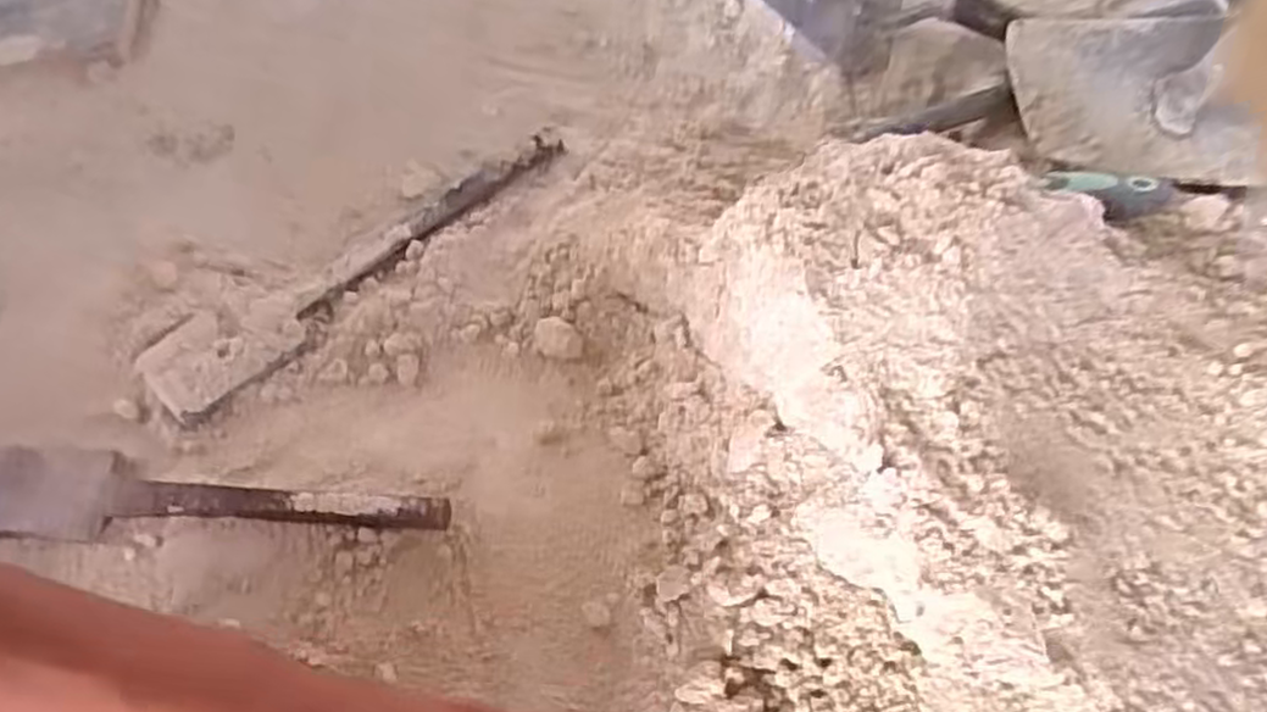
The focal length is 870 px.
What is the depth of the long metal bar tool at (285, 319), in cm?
58.1
